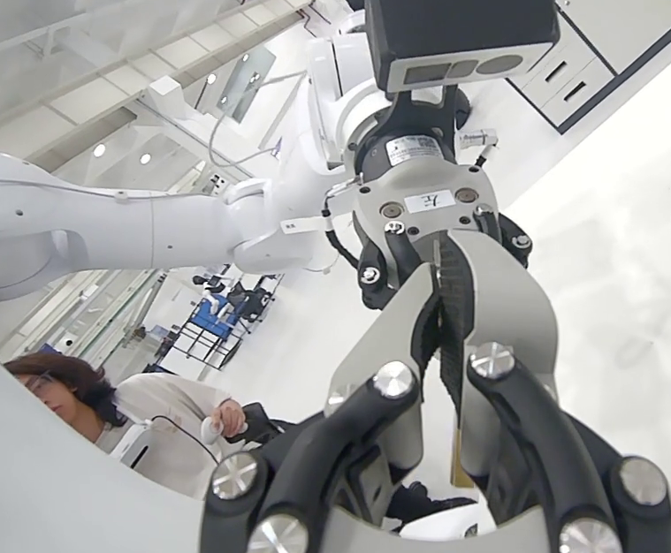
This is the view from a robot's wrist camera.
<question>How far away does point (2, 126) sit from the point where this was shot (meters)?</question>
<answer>approximately 4.144 meters</answer>
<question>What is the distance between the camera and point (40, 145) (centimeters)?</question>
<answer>approximately 418.1 centimeters</answer>
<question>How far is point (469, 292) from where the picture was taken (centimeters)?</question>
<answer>approximately 10.1 centimeters</answer>
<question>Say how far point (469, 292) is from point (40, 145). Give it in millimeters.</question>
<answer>approximately 5026 millimeters</answer>
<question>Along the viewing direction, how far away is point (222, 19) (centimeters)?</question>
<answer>approximately 565.0 centimeters</answer>
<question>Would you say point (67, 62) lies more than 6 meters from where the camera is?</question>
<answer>no</answer>
